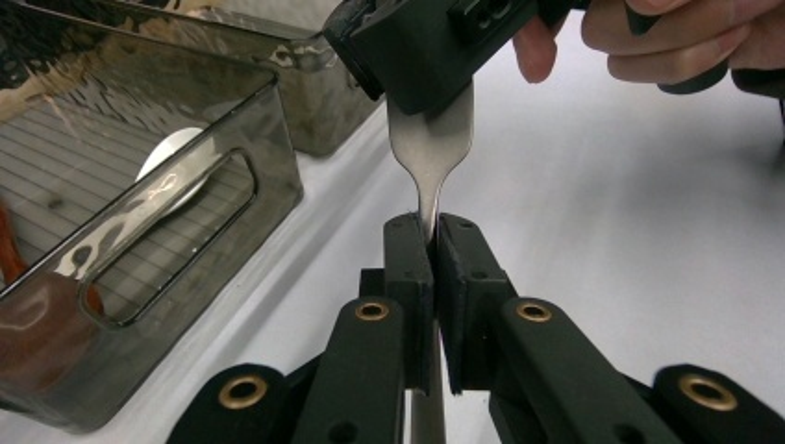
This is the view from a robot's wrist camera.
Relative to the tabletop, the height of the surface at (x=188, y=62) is 6.7 cm.
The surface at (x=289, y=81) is 5.5 cm above the tabletop.
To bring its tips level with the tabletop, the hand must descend 8.1 cm.
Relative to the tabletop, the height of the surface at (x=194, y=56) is 7.2 cm.
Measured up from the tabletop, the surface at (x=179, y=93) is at 4.5 cm.
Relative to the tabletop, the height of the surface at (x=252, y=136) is 6.2 cm.
